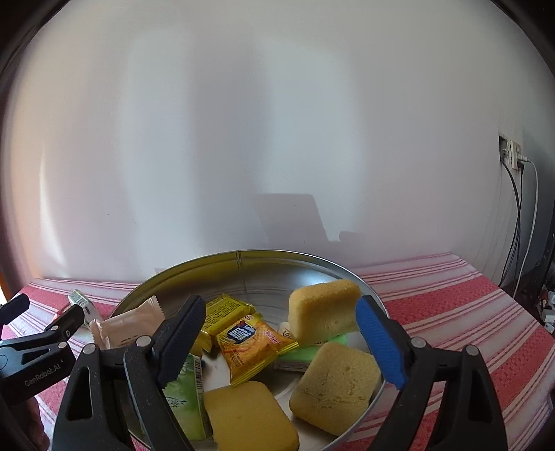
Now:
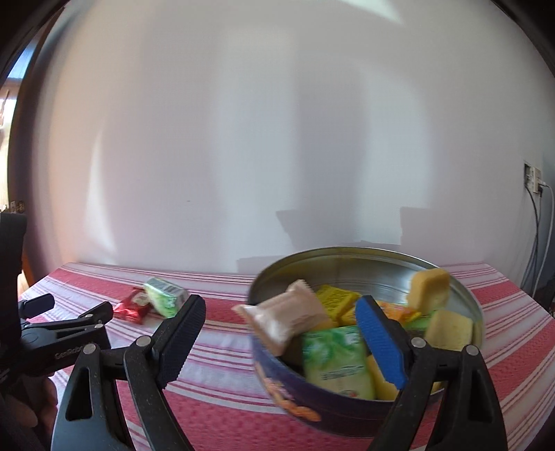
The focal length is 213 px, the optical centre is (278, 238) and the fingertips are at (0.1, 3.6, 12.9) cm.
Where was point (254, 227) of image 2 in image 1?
[162, 234]
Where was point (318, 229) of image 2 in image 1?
[222, 232]
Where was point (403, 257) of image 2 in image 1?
[315, 260]
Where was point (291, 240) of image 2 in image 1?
[199, 245]
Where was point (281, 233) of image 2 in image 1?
[189, 239]
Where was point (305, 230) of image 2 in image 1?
[211, 233]
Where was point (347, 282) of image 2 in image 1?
[257, 290]
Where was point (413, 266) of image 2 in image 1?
[325, 270]
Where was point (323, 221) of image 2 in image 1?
[229, 222]
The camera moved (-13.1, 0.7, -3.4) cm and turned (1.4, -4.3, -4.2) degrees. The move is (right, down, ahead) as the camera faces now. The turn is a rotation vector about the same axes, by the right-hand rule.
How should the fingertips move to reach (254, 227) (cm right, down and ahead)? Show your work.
Same point in image 1: (162, 234)
Lens distortion: too large to triangulate
Depth by eye ≈ 38.3 cm
Right of the camera = (x - centre x) * depth / focal length = (254 - 278) * 38.3 / 213 = -4.3 cm
Down from the camera = (y - centre y) * depth / focal length = (227 - 238) * 38.3 / 213 = -2.0 cm
Offset = (right, down, depth) - fingertips = (-4.3, -2.0, 38.3) - (0.1, 3.6, 12.9) = (-4.4, -5.6, 25.4) cm
Is that point where the fingertips would close? no
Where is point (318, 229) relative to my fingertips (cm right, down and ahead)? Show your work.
Same point in image 1: (222, 232)
Lens distortion: small
Without the rotation = (222, 232) rotated by (-1.4, 4.3, 4.2) degrees = (239, 234)
Disparity in x = 239 - 318 = -79 px
Pixels from centre = 239 - 278 = -39 px
Depth = (focal length * move right - pixels from centre * move ahead) / disparity = (213 * (-13.1) - (-39) * (-3.4)) / (-79) = (-2790.3 - 132.6) / (-79) = -2922.9 / (-79) = 37.0 cm
Right of the camera = (x - centre x) * depth / focal length = (318 - 278) * 37.0 / 213 = 6.9 cm
Down from the camera = (y - centre y) * depth / focal length = (229 - 238) * 37.0 / 213 = -1.6 cm
Offset = (right, down, depth) - fingertips = (6.9, -1.6, 37.0) - (0.1, 3.6, 12.9) = (6.8, -5.2, 24.1) cm
Is that point where the fingertips would close? no
